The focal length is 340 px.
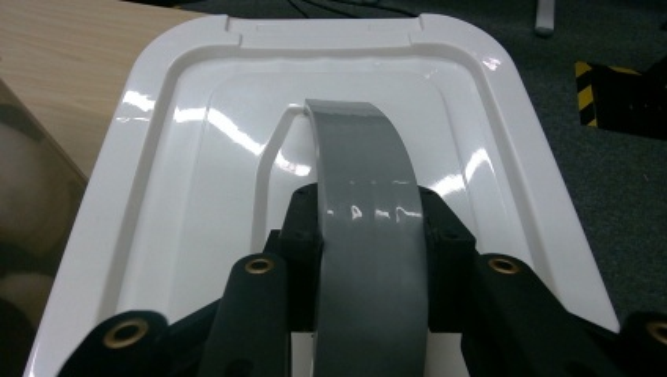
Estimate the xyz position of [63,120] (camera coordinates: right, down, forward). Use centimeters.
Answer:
(-25.0, -6.3, 31.5)

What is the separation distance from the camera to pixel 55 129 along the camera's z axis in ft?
1.013

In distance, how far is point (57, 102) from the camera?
328 millimetres

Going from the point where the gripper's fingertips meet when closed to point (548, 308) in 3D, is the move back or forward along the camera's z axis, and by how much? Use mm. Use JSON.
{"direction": "back", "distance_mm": 55}

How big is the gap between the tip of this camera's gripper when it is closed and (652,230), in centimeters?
120.9

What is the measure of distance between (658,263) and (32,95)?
1310mm

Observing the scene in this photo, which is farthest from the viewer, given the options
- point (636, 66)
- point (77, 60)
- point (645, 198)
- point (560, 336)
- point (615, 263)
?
point (636, 66)

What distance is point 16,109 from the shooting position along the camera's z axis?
17.1cm

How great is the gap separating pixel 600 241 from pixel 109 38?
116.9cm

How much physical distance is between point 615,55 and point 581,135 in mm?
504

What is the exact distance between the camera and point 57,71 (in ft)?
1.159

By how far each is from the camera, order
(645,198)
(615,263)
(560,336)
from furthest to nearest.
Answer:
(645,198), (615,263), (560,336)

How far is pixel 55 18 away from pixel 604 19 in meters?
1.918

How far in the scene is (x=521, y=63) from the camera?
1316 mm

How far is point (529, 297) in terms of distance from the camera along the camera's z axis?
6.1cm

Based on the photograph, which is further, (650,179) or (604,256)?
(650,179)

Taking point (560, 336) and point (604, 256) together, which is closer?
point (560, 336)

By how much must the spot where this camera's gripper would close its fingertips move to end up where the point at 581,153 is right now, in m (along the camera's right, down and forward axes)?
(0.783, -0.118, 0.969)

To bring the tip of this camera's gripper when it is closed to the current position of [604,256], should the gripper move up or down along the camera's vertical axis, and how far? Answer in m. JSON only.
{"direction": "down", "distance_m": 0.177}

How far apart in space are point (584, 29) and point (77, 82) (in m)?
1.804

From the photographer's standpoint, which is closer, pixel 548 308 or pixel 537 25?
pixel 548 308

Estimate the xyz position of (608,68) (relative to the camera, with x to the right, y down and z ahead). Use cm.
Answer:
(104.8, -45.8, 129.3)

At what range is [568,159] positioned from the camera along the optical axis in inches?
42.11

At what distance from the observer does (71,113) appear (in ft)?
1.047

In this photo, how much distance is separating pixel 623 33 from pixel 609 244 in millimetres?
1041

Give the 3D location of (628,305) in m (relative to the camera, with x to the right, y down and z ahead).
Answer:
(0.734, 0.292, 0.843)

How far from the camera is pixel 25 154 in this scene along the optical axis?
0.553ft
